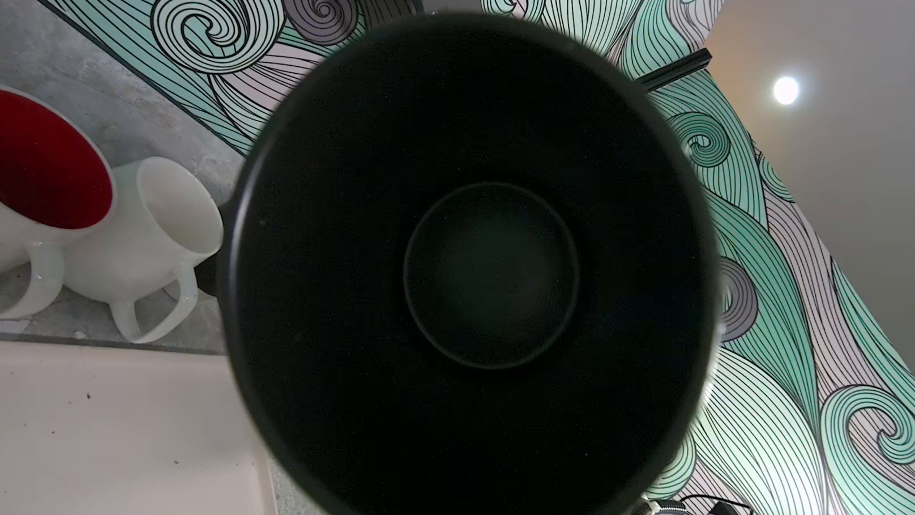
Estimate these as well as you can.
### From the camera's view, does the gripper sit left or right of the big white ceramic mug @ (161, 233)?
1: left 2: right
2

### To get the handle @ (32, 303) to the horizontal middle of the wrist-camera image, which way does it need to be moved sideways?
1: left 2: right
2

